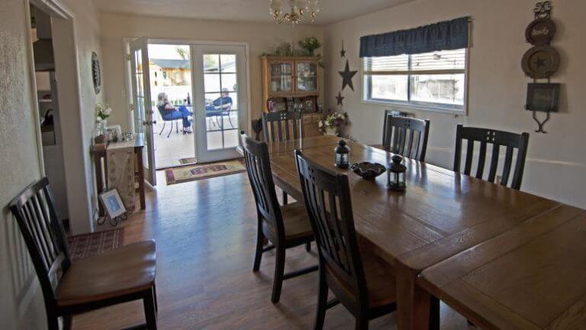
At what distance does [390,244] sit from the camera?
1.47 metres

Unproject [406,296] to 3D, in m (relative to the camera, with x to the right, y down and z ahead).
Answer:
(0.40, 0.47, 1.36)

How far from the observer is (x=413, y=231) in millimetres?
1581

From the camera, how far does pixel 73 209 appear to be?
338 cm

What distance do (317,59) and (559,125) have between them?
392cm

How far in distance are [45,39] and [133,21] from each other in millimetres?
2144

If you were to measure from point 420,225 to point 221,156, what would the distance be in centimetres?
511

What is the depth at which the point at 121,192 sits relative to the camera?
3979mm

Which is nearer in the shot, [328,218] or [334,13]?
[328,218]

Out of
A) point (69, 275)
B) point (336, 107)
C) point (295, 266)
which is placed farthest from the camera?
point (336, 107)

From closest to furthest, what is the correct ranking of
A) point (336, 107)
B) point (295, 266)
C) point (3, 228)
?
point (3, 228), point (295, 266), point (336, 107)

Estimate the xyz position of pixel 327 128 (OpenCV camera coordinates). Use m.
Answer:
(0.59, -0.61, 6.47)

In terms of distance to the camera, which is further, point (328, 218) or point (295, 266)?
point (295, 266)

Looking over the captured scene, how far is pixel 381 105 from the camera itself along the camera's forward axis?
5578mm

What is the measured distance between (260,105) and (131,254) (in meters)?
4.71

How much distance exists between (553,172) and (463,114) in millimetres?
1139

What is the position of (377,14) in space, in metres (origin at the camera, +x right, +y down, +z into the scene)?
(1.21, -2.16, 5.47)

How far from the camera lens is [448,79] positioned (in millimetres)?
4621

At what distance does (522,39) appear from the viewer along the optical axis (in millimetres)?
3629

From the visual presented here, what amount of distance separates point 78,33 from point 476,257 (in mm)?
3687

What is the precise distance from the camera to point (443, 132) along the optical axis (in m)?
4.65

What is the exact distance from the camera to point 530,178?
12.2ft
